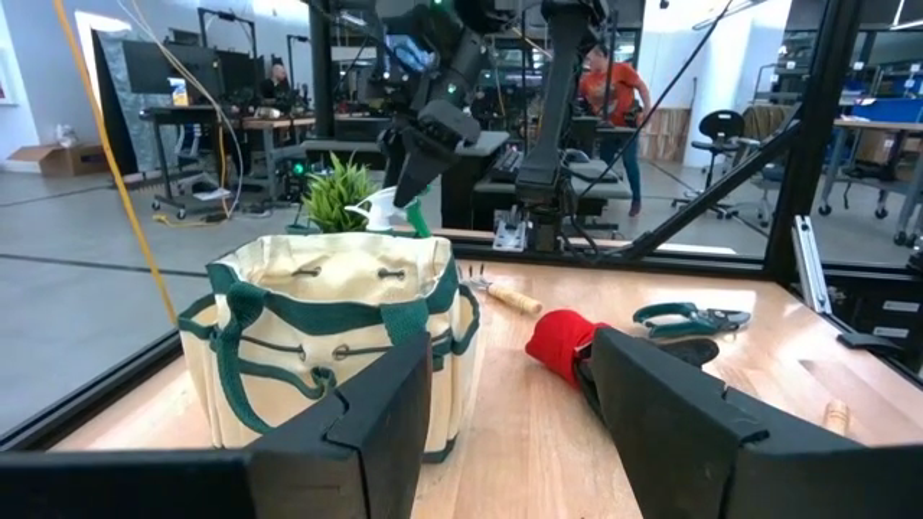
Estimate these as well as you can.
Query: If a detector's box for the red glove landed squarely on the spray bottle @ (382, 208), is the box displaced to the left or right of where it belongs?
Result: Left.
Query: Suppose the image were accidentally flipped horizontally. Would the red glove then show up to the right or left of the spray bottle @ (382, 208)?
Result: Left.
